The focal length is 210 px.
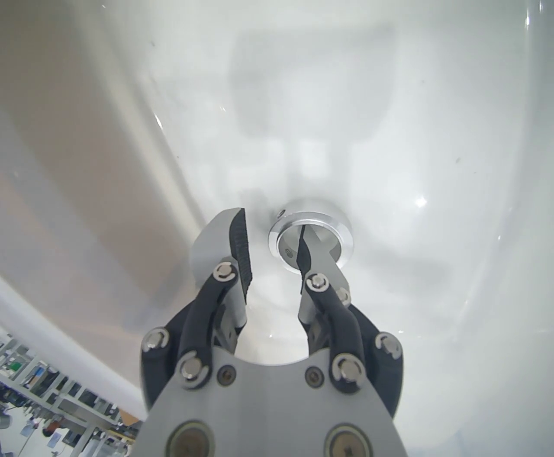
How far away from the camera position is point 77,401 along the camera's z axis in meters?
2.494

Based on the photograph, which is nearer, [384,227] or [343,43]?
[343,43]

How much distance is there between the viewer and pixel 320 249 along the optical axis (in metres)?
0.109

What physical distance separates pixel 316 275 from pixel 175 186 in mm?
102

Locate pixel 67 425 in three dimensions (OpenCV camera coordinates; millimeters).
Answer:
(-3022, 2897, 2643)

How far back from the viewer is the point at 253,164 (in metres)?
0.114

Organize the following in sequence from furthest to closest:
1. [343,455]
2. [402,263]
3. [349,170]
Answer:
[402,263]
[349,170]
[343,455]

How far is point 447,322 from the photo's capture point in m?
0.151

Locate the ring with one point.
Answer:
(329, 218)

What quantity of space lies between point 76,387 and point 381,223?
441.6 centimetres

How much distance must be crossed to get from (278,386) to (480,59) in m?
0.137

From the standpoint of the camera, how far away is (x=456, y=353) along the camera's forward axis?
0.168 m

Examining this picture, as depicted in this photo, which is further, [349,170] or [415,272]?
[415,272]

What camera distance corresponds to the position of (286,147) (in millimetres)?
105

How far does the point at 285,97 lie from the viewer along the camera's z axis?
0.093 meters

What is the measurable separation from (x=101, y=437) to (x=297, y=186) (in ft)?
16.319

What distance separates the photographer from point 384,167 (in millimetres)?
101

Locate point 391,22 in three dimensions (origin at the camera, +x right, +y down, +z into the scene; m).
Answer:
(0.045, -0.078, 0.070)
